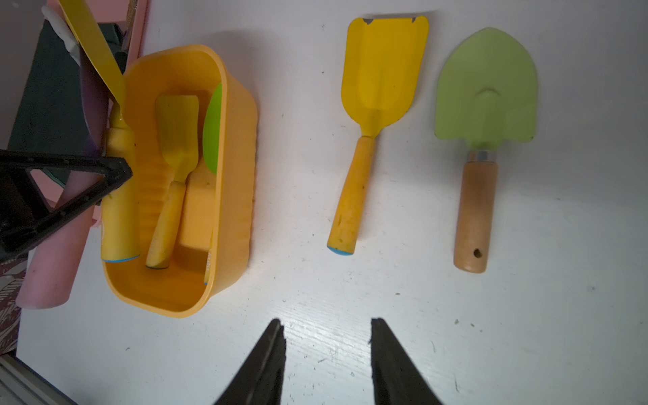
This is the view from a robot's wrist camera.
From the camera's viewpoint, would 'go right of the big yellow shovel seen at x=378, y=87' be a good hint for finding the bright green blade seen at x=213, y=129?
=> no
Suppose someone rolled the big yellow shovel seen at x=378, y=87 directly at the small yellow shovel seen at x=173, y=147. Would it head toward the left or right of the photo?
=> left
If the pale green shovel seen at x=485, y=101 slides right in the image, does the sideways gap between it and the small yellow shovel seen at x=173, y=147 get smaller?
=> no
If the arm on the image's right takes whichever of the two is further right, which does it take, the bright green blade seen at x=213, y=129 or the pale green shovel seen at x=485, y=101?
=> the pale green shovel
